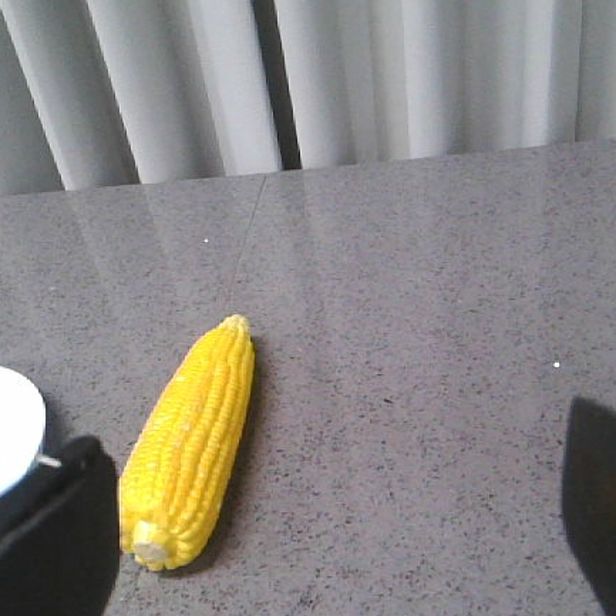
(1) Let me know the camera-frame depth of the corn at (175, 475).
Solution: 33.3 cm
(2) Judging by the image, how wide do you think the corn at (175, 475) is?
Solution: 4.8 cm
